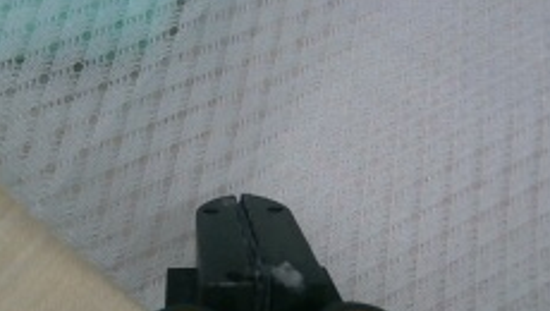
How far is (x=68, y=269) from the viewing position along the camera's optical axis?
12.3 cm

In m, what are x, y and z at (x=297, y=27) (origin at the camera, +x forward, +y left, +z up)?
(0.156, -0.006, 0.036)

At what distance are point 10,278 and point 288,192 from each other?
0.075m

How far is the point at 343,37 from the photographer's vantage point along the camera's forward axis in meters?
0.157

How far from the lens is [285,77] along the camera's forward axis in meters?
0.152

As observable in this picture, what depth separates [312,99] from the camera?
5.98 inches

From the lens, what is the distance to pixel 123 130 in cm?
13.5

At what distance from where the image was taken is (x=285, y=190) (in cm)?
14.3

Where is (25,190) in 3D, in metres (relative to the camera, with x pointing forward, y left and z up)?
(0.130, 0.066, -0.009)

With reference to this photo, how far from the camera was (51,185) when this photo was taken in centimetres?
13.0

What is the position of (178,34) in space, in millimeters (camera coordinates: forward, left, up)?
(148, 28, 34)

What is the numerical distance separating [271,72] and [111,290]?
7.5 cm

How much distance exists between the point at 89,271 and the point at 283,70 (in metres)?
0.077

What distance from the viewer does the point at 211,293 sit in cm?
7.6

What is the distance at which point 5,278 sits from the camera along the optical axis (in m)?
0.119
